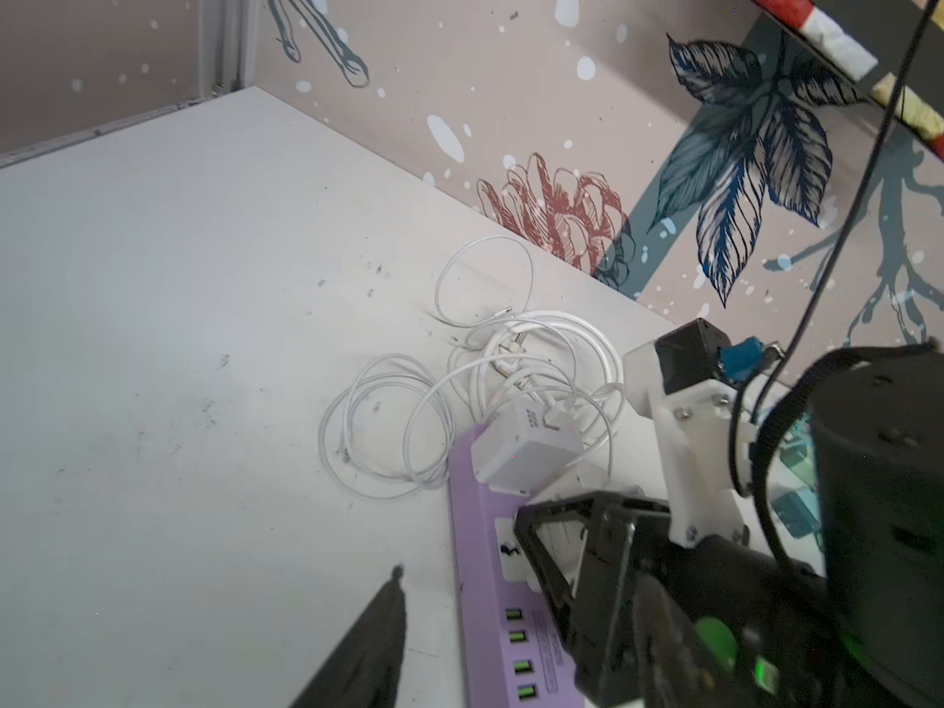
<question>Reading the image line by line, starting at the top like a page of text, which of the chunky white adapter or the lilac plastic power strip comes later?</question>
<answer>The lilac plastic power strip.</answer>
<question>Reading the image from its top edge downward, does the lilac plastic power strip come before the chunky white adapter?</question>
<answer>No.</answer>
